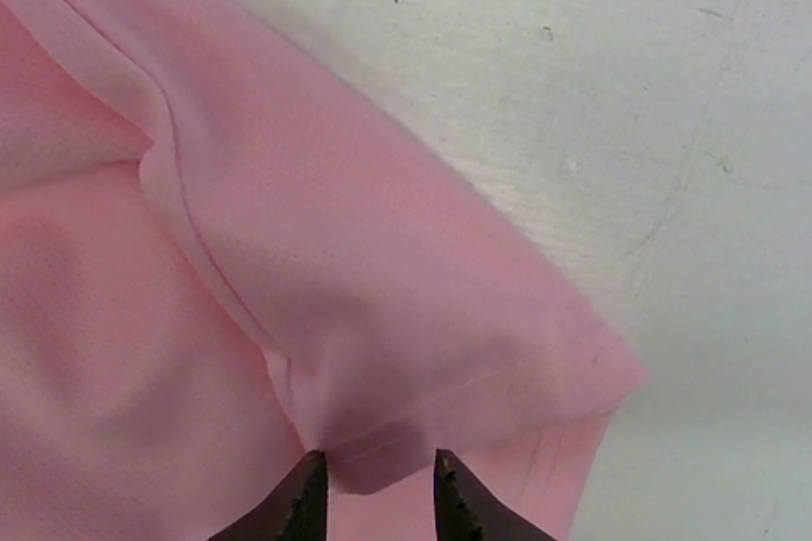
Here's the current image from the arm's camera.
- The pink cloth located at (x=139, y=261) closer than 20 centimetres to the fingertips? Write 1 for yes and 0 for no.
- 1
